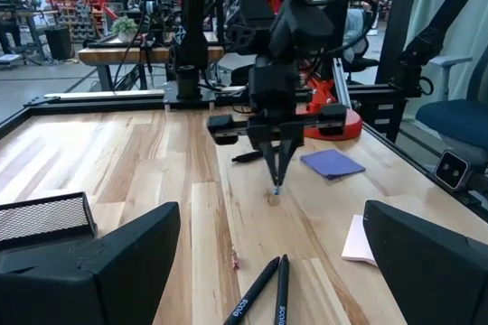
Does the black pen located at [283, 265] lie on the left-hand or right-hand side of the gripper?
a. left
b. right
b
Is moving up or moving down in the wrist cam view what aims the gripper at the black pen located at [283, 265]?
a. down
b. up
a
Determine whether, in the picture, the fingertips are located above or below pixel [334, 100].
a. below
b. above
a
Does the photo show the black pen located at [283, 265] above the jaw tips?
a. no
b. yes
a
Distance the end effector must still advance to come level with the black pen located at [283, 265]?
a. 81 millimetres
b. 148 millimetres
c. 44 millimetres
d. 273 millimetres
b
